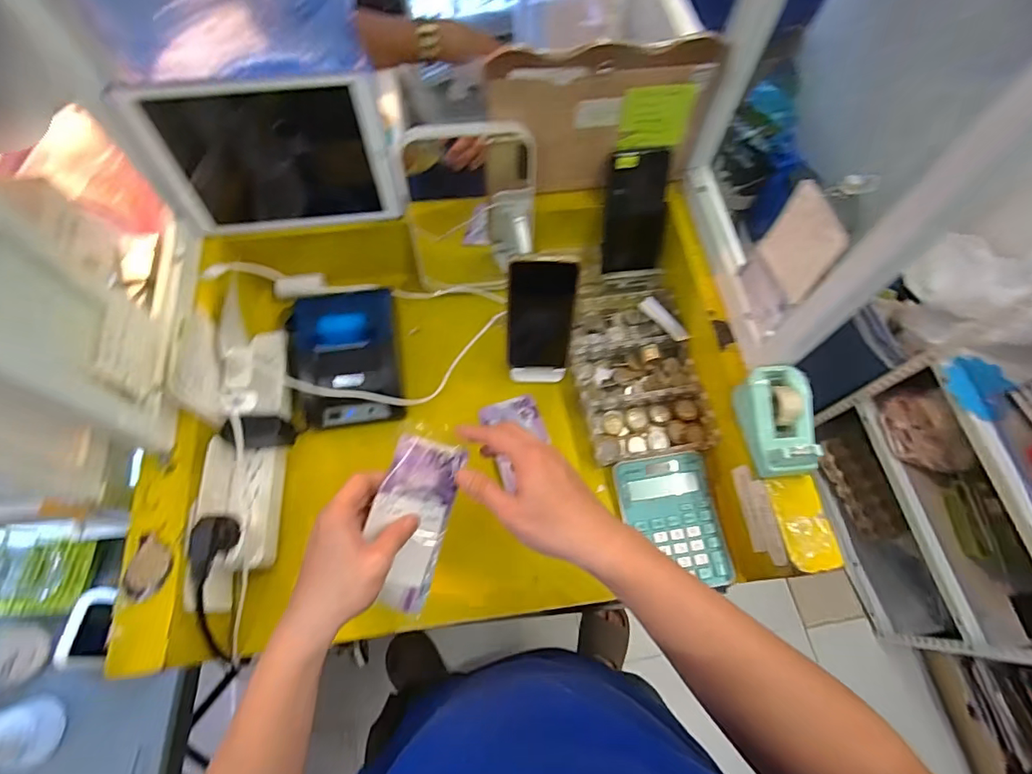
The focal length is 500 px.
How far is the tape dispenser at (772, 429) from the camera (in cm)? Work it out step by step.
Edges: (768, 365), (786, 476)
True size ≈ 10.9 cm
Apparent size = √((786 - 768)² + (476 - 365)²) = 112 px
Depth = focal length × true size / apparent size = 500 × 10.9 / 112 = 48.7 cm
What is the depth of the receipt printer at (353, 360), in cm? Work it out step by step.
Edges: (337, 293), (350, 426)
True size ≈ 15.7 cm
Apparent size = √((350 - 337)² + (426 - 293)²) = 134 px
Depth = focal length × true size / apparent size = 500 × 15.7 / 134 = 58.6 cm
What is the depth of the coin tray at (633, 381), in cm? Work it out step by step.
Edges: (603, 276), (653, 455)
True size ≈ 23.3 cm
Apparent size = √((653 - 603)² + (455 - 276)²) = 186 px
Depth = focal length × true size / apparent size = 500 × 23.3 / 186 = 62.6 cm
